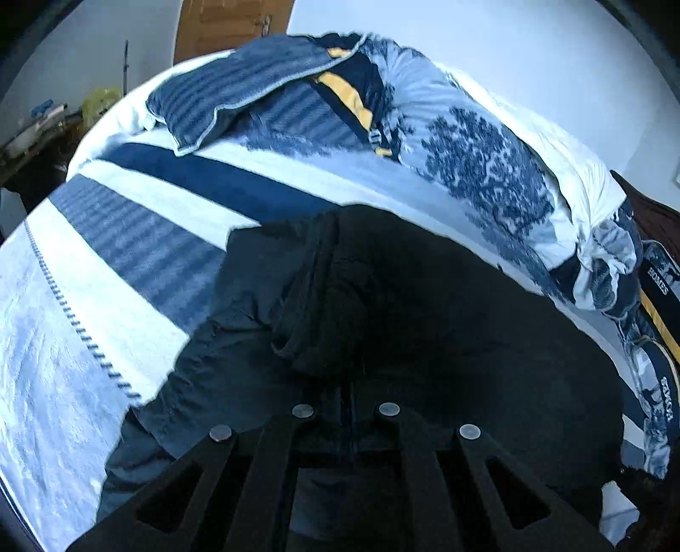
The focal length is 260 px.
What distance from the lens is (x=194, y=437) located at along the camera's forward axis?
0.12 m

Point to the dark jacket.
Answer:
(425, 306)

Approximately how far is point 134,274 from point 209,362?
0.15 m

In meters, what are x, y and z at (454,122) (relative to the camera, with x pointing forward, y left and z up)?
(0.413, -0.238, 0.348)

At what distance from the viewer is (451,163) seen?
45.4 cm

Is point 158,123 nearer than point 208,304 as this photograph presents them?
No

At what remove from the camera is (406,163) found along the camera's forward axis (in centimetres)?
52.1

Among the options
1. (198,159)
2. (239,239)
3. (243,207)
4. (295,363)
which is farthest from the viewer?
(198,159)

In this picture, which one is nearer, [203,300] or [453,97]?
[203,300]

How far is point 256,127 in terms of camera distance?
467 millimetres

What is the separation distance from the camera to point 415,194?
1.444ft

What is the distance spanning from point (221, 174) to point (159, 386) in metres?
0.32

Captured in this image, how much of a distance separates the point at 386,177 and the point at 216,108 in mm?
356

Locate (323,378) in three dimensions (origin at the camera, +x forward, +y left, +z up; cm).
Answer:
(14.1, 0.9, -4.9)

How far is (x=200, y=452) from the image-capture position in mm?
62

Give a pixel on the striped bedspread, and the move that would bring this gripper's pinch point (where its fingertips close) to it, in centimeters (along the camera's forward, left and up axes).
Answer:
(140, 238), offset (10.3, 22.8, 9.7)

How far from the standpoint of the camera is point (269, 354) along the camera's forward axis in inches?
5.97

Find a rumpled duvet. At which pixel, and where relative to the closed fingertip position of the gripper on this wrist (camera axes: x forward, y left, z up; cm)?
(489, 170), offset (29.1, -30.4, 28.0)

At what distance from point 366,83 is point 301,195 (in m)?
0.35

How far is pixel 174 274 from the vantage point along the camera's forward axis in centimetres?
21.8
